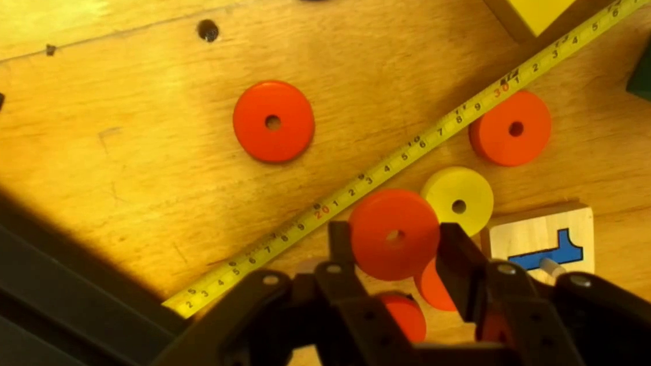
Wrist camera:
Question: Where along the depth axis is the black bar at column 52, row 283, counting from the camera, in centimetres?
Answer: 18.2 centimetres

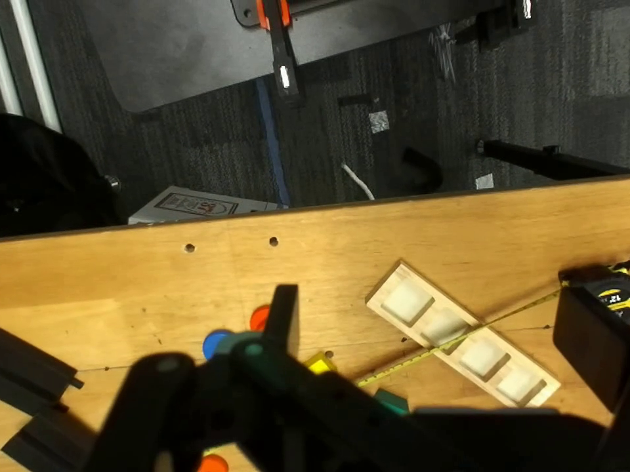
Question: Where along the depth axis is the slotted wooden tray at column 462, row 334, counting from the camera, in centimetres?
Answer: 47.0 centimetres

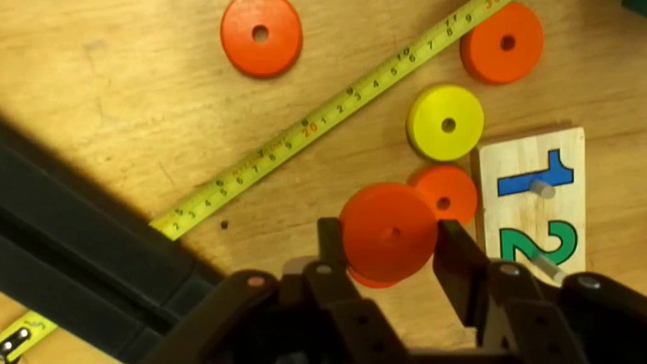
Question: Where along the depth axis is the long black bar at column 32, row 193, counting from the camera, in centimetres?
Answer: 19.5 centimetres

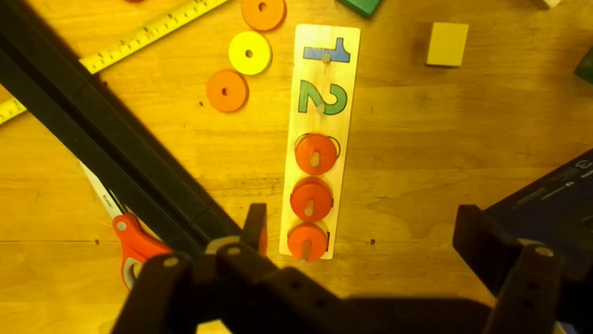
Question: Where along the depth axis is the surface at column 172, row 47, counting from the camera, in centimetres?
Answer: 31.5 centimetres

